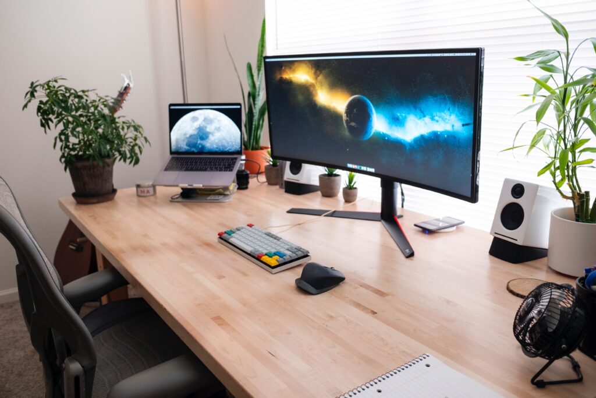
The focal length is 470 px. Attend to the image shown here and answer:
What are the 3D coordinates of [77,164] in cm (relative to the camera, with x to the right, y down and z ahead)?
(-89, -14, 189)

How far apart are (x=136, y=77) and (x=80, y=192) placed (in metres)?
1.12

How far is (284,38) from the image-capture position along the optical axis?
2.50 m

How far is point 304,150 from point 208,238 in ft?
1.66

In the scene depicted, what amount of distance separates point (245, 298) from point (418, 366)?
427 millimetres

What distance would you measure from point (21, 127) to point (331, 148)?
182 cm

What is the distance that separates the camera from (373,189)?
2119 millimetres

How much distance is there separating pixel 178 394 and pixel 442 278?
666mm

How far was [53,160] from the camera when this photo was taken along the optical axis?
262 centimetres

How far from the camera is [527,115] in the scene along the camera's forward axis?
1.47 metres

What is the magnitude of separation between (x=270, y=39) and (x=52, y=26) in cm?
115

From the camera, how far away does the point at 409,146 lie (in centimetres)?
136

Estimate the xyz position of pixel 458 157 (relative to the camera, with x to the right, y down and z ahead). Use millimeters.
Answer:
(418, -107, 1221)

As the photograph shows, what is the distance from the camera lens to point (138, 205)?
6.21 ft

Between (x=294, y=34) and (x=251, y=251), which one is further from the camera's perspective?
(x=294, y=34)

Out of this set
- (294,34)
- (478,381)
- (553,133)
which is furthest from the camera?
(294,34)

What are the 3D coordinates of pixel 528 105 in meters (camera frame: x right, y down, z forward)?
(0.71, -0.29, 1.46)

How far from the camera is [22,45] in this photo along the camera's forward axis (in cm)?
243

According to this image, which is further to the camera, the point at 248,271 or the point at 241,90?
the point at 241,90

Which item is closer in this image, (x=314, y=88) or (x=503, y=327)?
(x=503, y=327)

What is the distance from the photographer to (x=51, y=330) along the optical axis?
104cm

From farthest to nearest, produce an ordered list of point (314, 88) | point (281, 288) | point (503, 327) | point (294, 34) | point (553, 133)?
point (294, 34) → point (314, 88) → point (553, 133) → point (281, 288) → point (503, 327)

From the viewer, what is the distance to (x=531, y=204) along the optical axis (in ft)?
4.05
